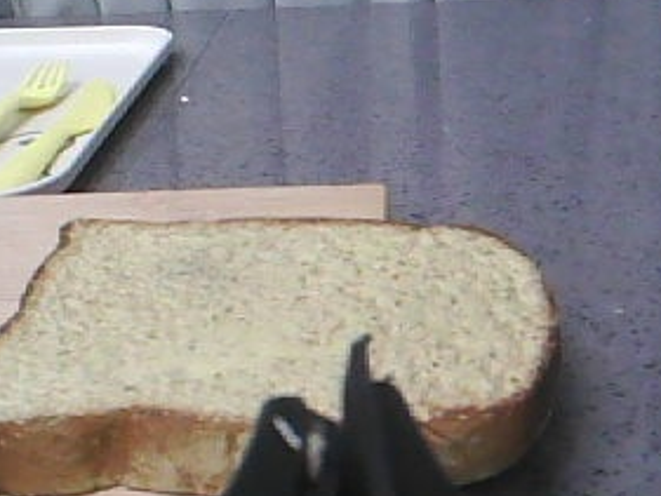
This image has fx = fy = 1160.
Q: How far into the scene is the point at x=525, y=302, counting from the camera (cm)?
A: 29.8 centimetres
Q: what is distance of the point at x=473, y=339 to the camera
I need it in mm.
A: 281 millimetres
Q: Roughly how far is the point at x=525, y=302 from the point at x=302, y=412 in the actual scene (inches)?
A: 7.6 inches
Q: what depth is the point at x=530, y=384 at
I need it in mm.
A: 262 millimetres
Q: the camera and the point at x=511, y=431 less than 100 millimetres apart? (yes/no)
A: no
